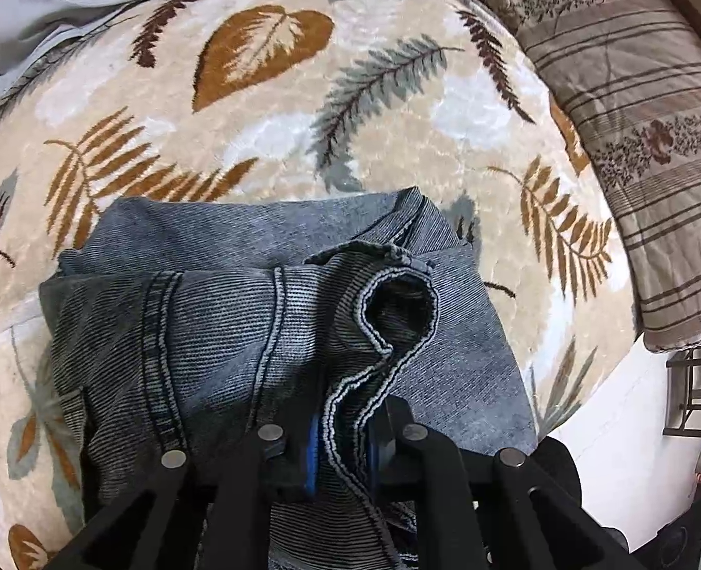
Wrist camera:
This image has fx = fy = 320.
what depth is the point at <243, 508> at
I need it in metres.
0.052
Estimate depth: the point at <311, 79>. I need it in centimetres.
21.8
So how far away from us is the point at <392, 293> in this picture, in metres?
0.108
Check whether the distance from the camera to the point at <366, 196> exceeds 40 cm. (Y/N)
N
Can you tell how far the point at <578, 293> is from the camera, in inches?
9.3
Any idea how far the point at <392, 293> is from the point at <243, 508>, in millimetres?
80
